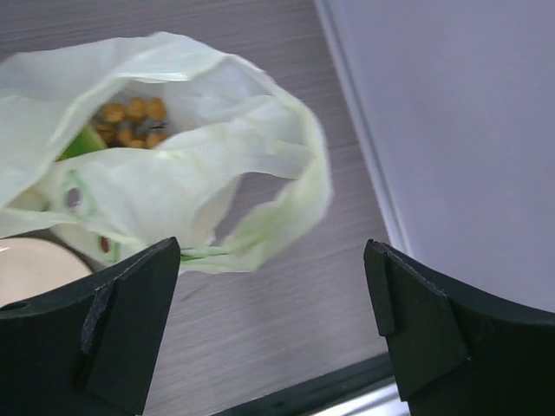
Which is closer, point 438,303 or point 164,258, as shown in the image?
point 438,303

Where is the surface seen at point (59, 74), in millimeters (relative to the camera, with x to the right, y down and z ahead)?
(-226, -137, 346)

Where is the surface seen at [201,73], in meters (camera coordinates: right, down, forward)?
(-0.050, -0.087, 0.220)

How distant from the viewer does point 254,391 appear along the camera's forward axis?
433 millimetres

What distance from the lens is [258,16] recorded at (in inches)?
20.42

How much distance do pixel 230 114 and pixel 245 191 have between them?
24.7cm

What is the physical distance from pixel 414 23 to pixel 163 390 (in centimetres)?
54.2

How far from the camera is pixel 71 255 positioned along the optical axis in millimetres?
416

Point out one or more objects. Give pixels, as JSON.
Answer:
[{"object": "green fruit", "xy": [82, 143]}]

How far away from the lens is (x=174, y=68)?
219 millimetres

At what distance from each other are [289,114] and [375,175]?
0.34 meters

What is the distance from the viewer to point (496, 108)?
33.1 centimetres

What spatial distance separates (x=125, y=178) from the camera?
0.769 feet

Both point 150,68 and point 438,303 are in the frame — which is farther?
point 150,68

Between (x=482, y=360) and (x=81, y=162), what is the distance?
0.27m

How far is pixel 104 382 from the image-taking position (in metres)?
0.09

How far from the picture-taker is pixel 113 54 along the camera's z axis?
0.31 meters

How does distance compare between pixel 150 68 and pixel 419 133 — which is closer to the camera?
pixel 150 68
